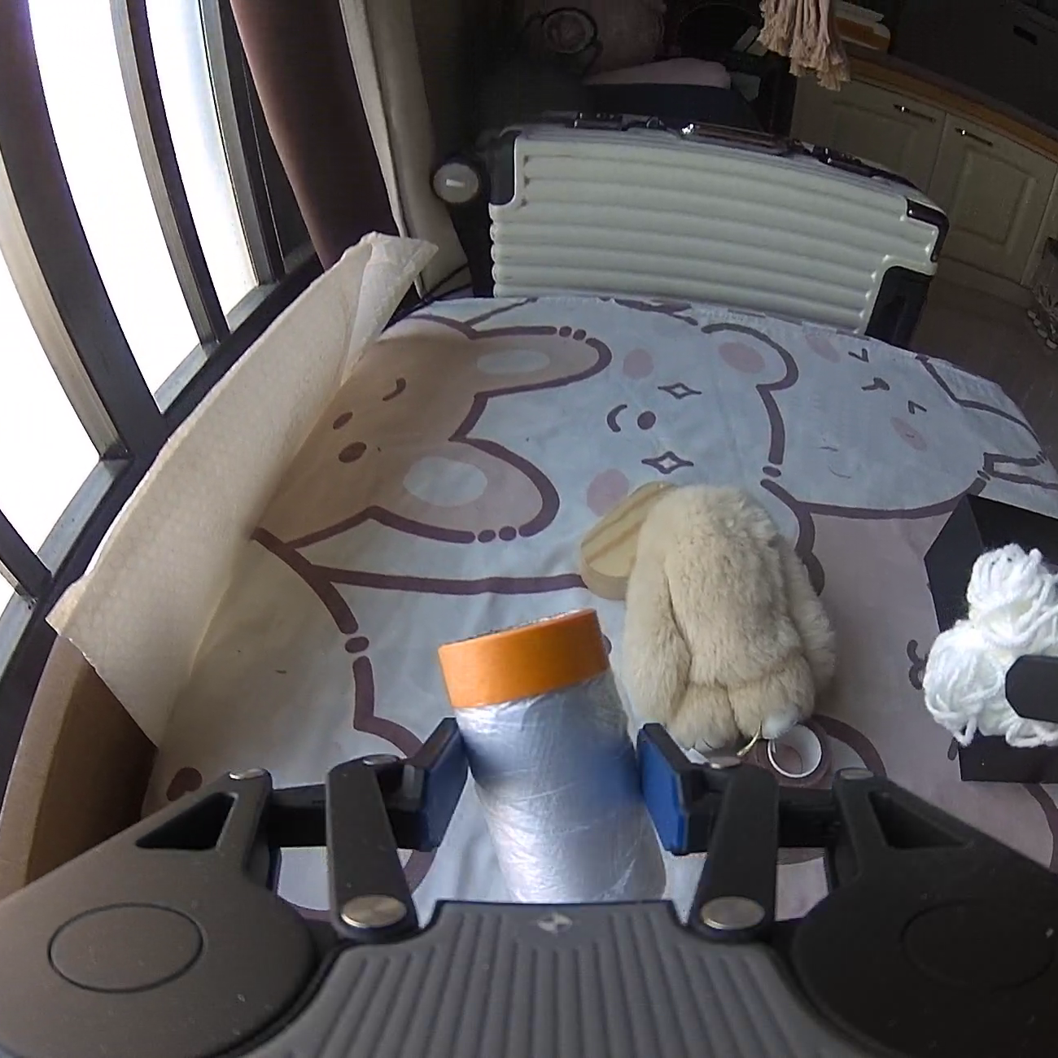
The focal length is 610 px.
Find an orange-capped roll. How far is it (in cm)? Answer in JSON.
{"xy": [534, 659], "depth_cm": 13.7}
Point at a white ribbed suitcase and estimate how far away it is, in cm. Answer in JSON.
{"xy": [759, 222], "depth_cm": 50.3}
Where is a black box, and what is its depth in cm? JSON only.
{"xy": [950, 563], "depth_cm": 35.4}
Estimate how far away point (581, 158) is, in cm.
47.7
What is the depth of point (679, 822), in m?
0.105
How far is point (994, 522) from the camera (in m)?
0.348
